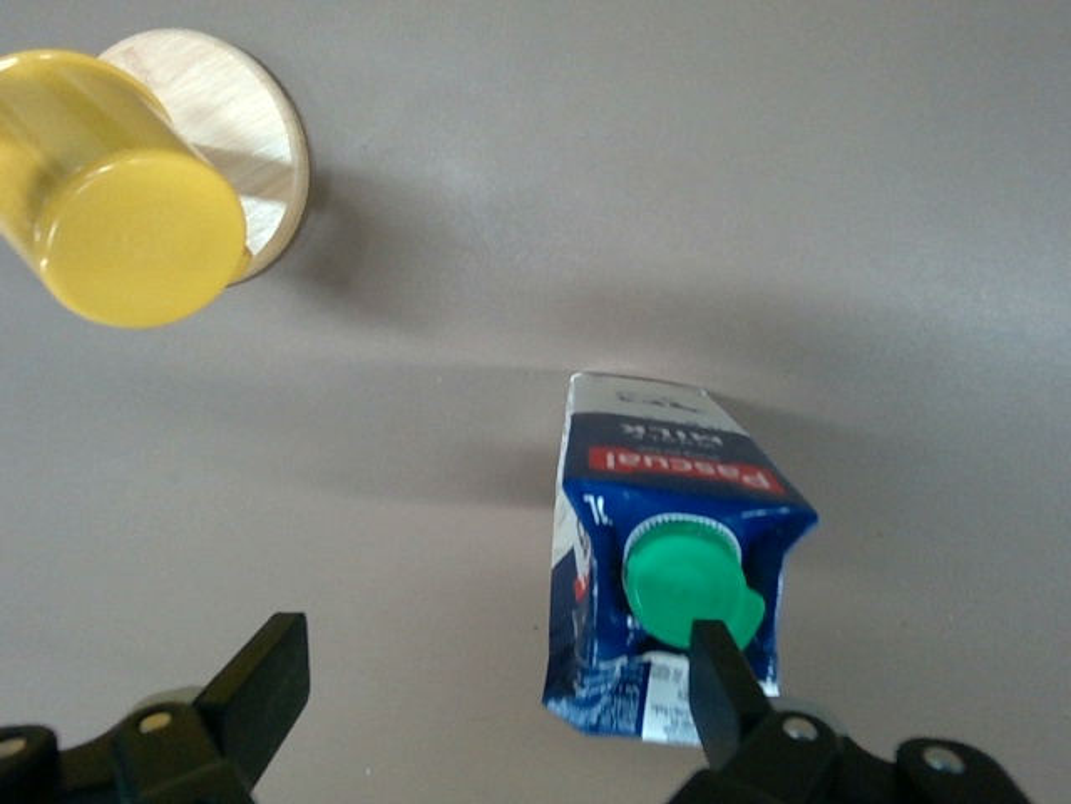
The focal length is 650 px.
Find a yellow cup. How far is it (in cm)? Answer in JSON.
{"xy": [121, 218], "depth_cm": 20.4}
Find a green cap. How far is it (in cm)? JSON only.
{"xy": [681, 560], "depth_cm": 16.8}
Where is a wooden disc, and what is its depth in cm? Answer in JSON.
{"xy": [228, 108], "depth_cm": 33.8}
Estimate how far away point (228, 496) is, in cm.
39.4
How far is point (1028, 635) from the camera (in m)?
0.377
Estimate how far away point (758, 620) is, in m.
0.163
